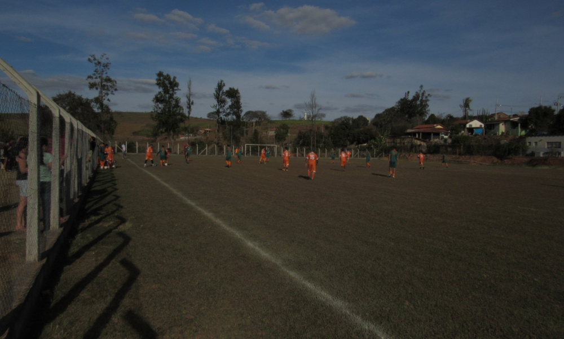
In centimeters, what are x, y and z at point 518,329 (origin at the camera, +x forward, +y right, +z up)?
(315, 216, -146)

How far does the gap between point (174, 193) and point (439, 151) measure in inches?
1999

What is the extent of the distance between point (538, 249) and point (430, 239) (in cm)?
164

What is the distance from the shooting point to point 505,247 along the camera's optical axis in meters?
5.71

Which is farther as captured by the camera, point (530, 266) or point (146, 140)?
point (146, 140)

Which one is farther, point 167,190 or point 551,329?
point 167,190

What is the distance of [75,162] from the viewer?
8641 millimetres

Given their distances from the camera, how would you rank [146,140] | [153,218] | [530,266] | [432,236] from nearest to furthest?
[530,266], [432,236], [153,218], [146,140]

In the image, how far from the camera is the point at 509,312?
3.47 metres

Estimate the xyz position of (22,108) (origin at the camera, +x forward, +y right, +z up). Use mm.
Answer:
(3764, -2834, 669)

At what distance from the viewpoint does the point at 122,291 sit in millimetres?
3881

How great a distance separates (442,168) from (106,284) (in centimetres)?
3474

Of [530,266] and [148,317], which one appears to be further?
[530,266]

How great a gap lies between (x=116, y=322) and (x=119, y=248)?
2437 millimetres

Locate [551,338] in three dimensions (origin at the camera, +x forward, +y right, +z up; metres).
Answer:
(3.02, 2.37, -1.48)

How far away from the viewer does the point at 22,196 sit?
4.76 metres

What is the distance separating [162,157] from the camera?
2447 cm

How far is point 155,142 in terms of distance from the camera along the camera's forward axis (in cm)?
6412

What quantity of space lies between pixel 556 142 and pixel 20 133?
189ft

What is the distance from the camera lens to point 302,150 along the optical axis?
237 feet

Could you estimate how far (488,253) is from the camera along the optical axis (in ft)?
17.6

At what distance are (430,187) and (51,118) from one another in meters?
14.1

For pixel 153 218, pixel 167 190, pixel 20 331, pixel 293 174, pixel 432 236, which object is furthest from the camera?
pixel 293 174
